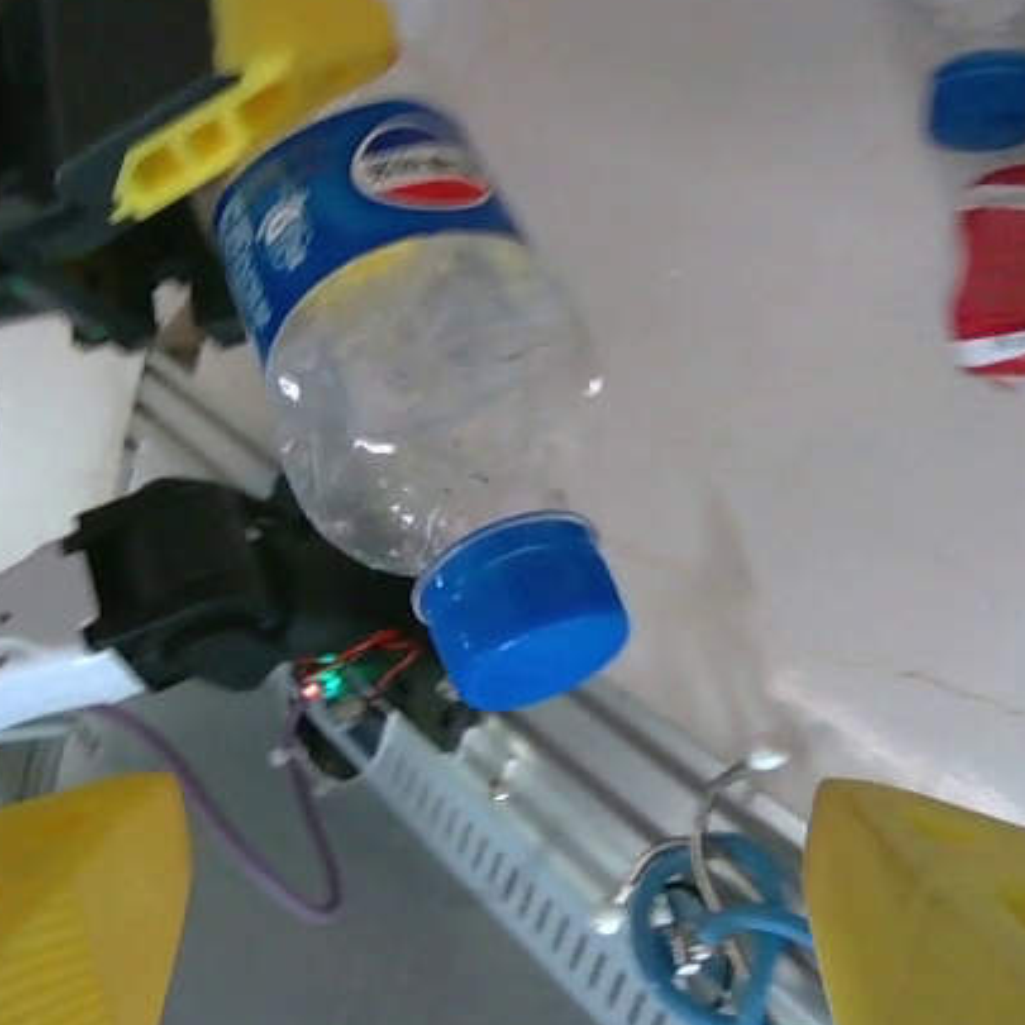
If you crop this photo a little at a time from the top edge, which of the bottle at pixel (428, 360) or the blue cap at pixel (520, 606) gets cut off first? the bottle
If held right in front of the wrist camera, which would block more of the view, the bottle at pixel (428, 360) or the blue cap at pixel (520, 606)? the bottle
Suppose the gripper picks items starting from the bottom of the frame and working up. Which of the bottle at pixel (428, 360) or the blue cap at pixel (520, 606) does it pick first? the blue cap
